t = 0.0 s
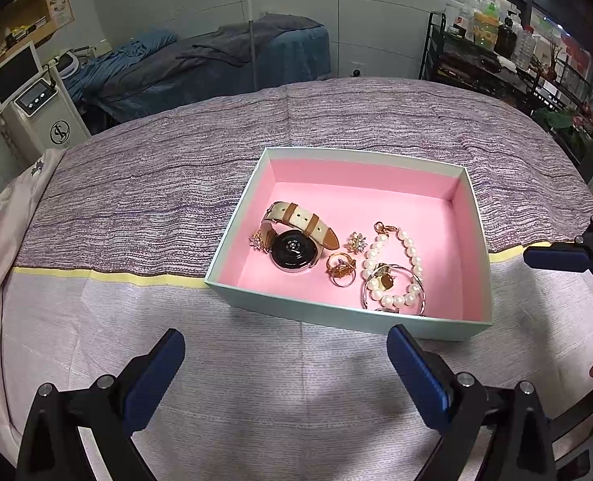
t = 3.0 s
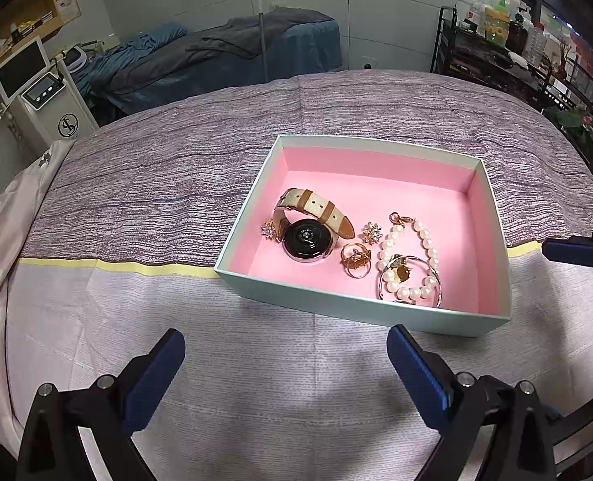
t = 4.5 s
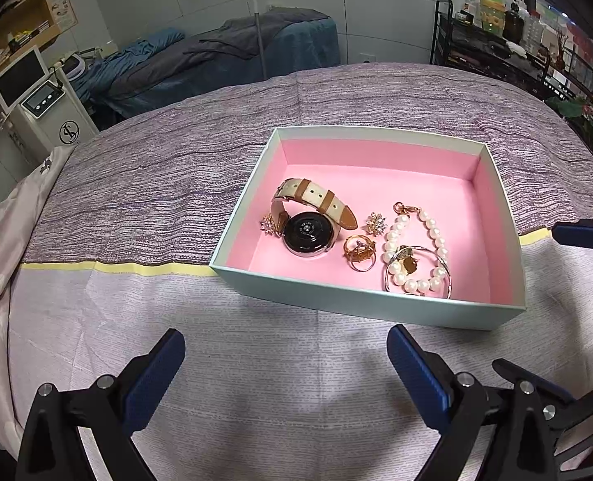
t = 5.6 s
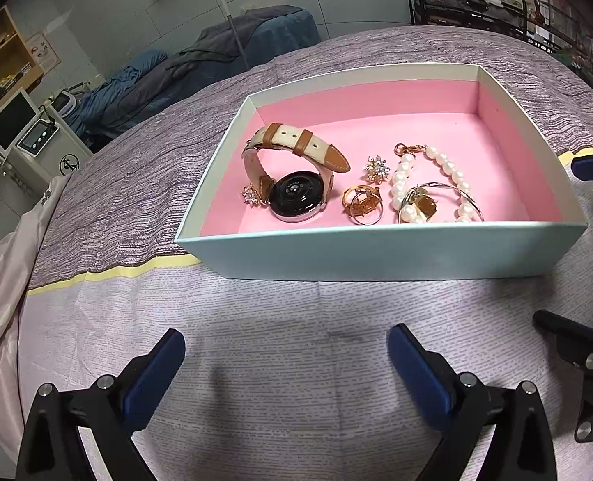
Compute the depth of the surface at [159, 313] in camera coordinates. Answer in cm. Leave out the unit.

15.6

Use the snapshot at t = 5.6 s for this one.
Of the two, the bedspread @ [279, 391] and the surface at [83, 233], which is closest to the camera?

bedspread @ [279, 391]

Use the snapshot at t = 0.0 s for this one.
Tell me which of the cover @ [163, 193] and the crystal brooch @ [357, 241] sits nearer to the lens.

crystal brooch

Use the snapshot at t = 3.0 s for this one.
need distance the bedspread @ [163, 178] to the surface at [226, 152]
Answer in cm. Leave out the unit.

9.0

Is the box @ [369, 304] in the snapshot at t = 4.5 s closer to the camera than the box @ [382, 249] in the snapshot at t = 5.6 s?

No

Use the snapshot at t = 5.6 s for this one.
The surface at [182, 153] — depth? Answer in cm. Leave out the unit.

26.8

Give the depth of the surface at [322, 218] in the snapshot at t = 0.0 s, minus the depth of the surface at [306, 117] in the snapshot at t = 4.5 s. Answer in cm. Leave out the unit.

-6.3

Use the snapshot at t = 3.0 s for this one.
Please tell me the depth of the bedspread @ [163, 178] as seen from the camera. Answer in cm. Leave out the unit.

29.4

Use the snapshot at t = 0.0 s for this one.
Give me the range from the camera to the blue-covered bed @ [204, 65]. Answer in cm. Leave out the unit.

73.0

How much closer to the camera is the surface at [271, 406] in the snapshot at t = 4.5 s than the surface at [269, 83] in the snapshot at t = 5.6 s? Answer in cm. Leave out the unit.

17.2

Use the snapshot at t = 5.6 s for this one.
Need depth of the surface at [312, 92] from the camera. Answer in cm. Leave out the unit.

18.3

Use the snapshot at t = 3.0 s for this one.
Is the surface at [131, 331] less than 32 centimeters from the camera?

Yes

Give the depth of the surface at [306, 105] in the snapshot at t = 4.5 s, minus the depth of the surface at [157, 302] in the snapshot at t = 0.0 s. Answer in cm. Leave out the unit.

12.0

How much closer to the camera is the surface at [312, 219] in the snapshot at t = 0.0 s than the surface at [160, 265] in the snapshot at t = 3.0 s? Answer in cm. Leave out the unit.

4.4

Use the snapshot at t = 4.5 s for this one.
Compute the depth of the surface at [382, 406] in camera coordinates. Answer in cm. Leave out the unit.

12.7

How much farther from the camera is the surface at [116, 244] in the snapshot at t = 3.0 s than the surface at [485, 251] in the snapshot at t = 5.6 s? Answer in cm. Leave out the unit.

16.0

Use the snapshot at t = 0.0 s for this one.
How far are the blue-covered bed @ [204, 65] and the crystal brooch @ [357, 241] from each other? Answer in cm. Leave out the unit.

92.4

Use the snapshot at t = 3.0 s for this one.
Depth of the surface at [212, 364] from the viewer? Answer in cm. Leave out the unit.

16.7

